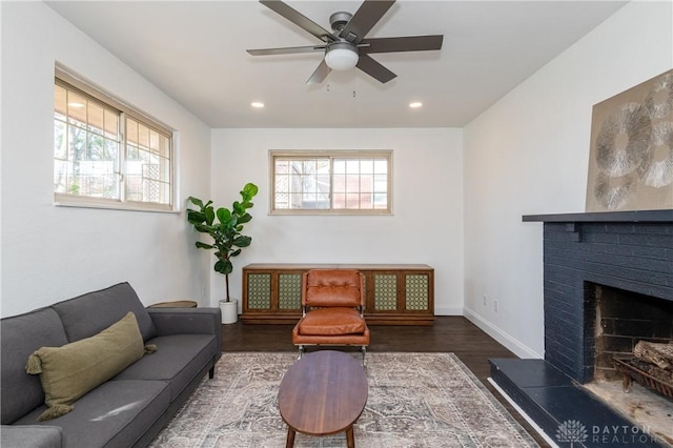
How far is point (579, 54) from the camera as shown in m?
2.47

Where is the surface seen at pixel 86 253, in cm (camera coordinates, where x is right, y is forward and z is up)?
(-191, 241, -23)

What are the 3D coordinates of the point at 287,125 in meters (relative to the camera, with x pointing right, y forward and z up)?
(-0.73, 4.71, 1.47)

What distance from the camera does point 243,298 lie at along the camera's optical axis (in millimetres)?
4371

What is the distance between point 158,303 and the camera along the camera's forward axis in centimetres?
333

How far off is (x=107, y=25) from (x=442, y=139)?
13.6 ft

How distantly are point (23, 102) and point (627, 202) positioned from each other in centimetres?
379

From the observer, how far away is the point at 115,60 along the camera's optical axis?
107 inches

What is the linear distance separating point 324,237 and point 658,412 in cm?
377

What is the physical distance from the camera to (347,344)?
2910 millimetres

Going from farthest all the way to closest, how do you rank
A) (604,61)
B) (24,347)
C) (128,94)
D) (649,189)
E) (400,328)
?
(400,328)
(128,94)
(604,61)
(649,189)
(24,347)

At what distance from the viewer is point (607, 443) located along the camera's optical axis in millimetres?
1667

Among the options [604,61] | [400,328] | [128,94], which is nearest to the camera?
[604,61]

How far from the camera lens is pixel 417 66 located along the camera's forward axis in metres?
2.89

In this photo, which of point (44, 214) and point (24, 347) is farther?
point (44, 214)

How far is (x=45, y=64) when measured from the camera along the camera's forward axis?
207 centimetres

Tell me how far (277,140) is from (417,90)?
7.55ft

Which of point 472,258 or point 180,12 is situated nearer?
point 180,12

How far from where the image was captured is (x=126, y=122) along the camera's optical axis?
3.04 metres

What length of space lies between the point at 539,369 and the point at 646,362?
0.63 meters

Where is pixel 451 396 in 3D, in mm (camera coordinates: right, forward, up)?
(914, 2500, -1373)

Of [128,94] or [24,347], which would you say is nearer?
[24,347]

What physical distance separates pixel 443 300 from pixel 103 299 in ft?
13.8
